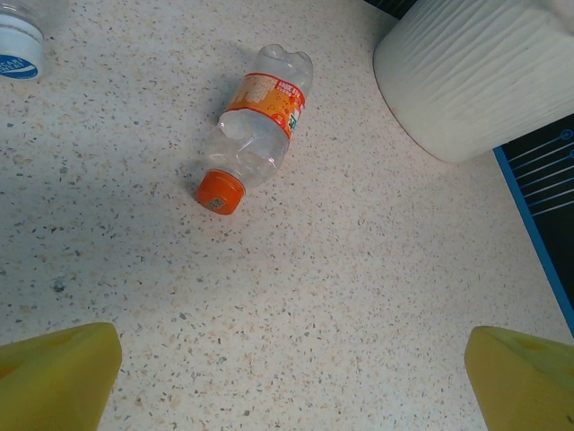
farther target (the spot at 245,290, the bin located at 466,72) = the bin located at 466,72
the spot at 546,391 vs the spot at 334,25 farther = the spot at 334,25
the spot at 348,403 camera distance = 10.4in
